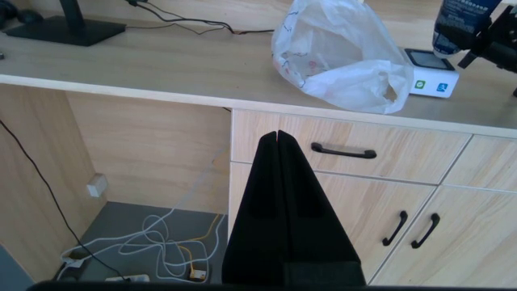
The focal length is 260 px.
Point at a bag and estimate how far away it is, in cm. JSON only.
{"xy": [338, 57], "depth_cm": 65.7}
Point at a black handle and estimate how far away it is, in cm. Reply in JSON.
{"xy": [386, 242], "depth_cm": 71.1}
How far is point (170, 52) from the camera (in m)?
0.65
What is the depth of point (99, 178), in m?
1.36
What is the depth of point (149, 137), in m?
1.20
